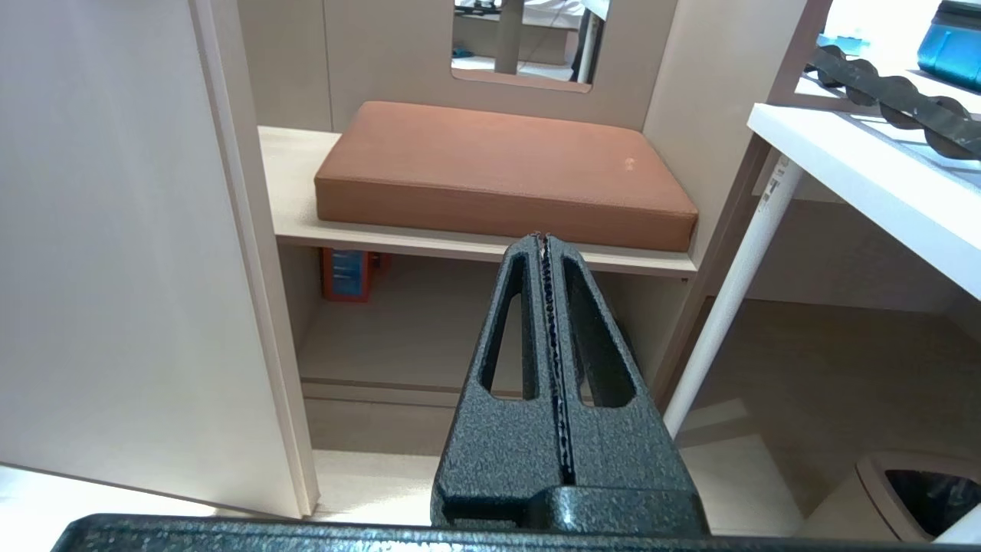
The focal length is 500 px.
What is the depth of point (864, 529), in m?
0.732
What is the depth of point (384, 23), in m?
1.083
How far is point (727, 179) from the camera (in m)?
0.803
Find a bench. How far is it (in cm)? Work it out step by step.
Position in the image: (498, 172)
Edges: (326, 158), (683, 190)
Size in pixels = sqrt((683 - 326)^2 + (190 - 158)^2) = 358 px
Physical size ≈ 67.1 cm
Distance = focal length * physical size / size in pixels = 500 * 67.1 / 358 = 93.7 cm
